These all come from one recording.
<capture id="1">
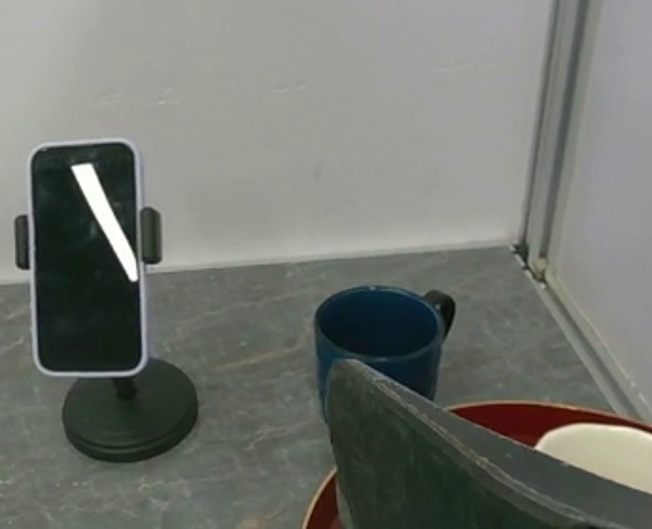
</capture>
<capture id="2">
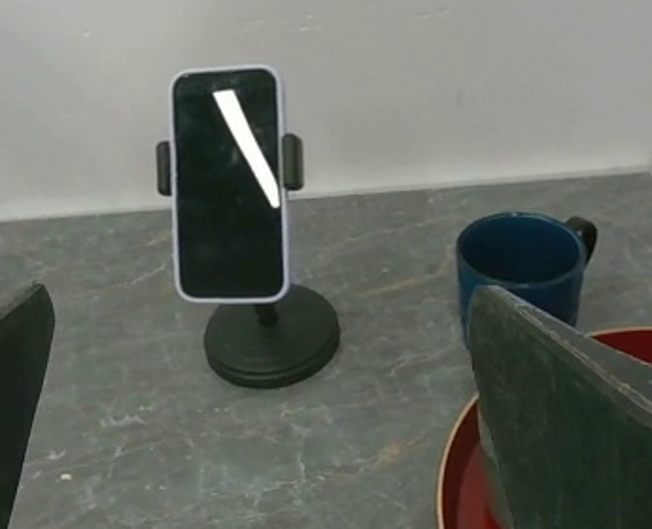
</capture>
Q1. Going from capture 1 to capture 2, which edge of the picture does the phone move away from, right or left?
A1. left

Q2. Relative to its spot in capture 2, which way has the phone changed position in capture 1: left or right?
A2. left

